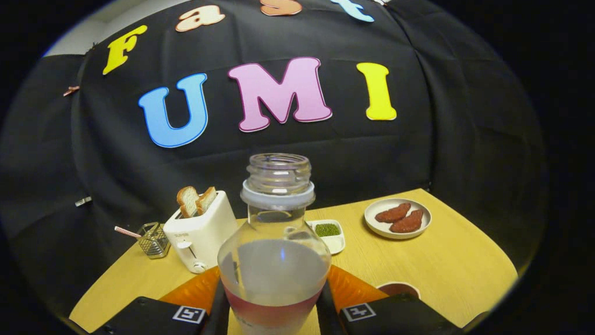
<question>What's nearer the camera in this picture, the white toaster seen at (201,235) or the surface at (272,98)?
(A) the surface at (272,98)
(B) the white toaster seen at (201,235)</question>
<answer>(B)</answer>
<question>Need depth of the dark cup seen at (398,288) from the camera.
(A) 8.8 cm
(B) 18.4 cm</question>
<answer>(B)</answer>
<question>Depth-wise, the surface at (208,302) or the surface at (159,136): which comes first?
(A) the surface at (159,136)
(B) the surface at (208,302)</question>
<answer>(B)</answer>
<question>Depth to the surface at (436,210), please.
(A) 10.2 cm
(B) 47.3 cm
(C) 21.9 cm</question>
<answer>(B)</answer>
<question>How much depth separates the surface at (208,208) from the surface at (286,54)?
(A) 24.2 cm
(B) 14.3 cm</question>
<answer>(A)</answer>
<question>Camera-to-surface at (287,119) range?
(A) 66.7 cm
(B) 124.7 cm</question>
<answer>(A)</answer>
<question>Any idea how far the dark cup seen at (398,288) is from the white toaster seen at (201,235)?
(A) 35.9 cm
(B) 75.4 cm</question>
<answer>(A)</answer>
